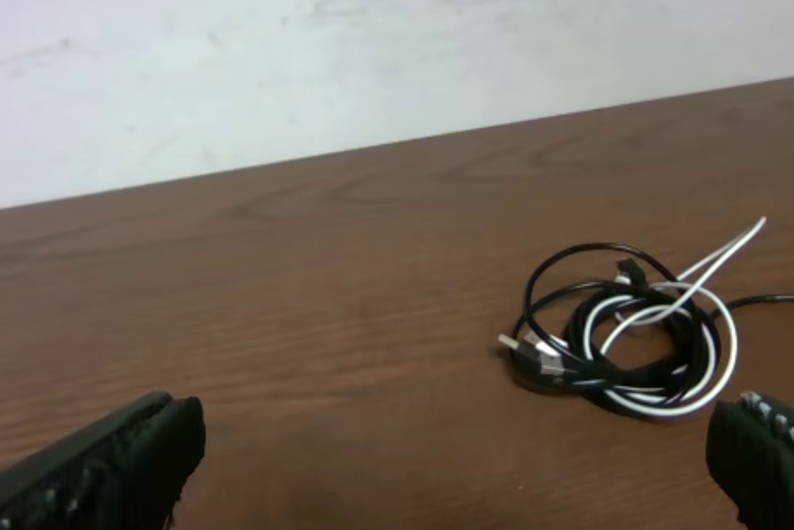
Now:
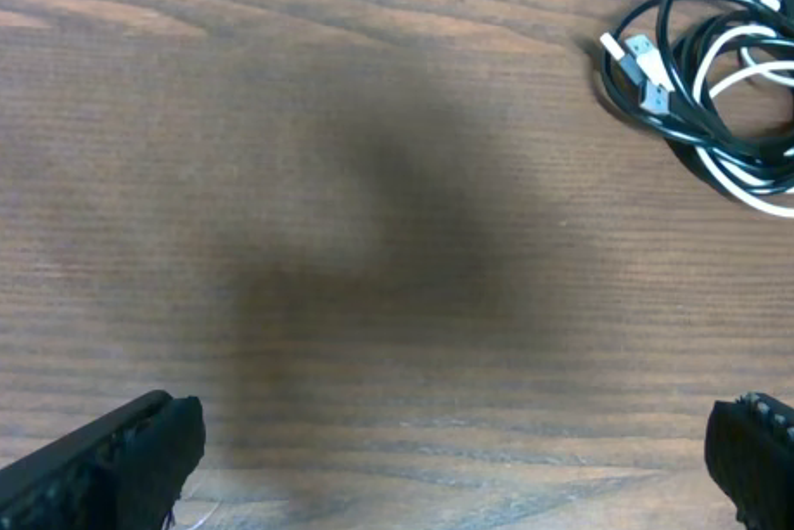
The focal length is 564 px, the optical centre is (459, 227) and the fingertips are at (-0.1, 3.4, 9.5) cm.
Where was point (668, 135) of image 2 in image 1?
[577, 388]
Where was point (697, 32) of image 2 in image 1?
[575, 315]
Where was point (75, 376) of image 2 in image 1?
out of view
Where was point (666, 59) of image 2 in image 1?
[547, 335]
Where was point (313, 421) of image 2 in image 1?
out of view
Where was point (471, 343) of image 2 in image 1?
out of view
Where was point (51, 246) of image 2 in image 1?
out of view
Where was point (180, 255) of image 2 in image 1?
out of view
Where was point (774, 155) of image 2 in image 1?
[663, 374]
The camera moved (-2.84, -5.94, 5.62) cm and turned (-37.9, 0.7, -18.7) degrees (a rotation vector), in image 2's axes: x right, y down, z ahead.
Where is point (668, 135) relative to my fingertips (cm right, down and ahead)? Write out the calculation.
In image 1: (577, 388)
Lens distortion: small
Corrected for the turn = (577, 388) rotated by (37.9, -0.7, 18.7) degrees = (576, 37)
Disparity in y = 37 - 135 = -98 px
Pixels from centre = 37 - 227 = -190 px
Depth = (focal length * move down - pixels from centre * move ahead) / disparity = (564 * (-5.94) - (-190) * 5.62) / (-98) = (-3350.16 - (-1067.8)) / (-98) = -2282.36 / (-98) = 23.3 cm
Right of the camera = (x - centre x) * depth / focal length = (668 - 459) * 23.3 / 564 = 8.6 cm
Down from the camera = (y - centre y) * depth / focal length = (135 - 227) * 23.3 / 564 = -3.8 cm
From the fingertips = (right, down, depth) - fingertips = (8.6, -3.8, 23.3) - (-0.1, 3.4, 9.5) = (8.7, -7.2, 13.8) cm
If I closed now, would that point be between the fingertips? no
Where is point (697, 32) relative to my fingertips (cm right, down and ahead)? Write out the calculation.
In image 1: (575, 315)
Lens distortion: small
Corrected for the turn = (575, 315) rotated by (37.9, -0.7, 18.7) degrees = (608, -39)
Disparity in x = 608 - 697 = -89 px
Pixels from centre = 608 - 459 = 149 px
Depth = (focal length * move right - pixels from centre * move ahead) / disparity = (564 * (-2.84) - 149 * 5.62) / (-89) = (-1601.76 - 837.38) / (-89) = -2439.14 / (-89) = 27.4 cm
Right of the camera ≈ 11.7 cm
Down from the camera ≈ -9.6 cm
From the fingertips = (right, down, depth) - fingertips = (11.7, -9.6, 27.4) - (-0.1, 3.4, 9.5) = (11.8, -13.0, 17.9) cm
If I closed now, would that point be between the fingertips? no
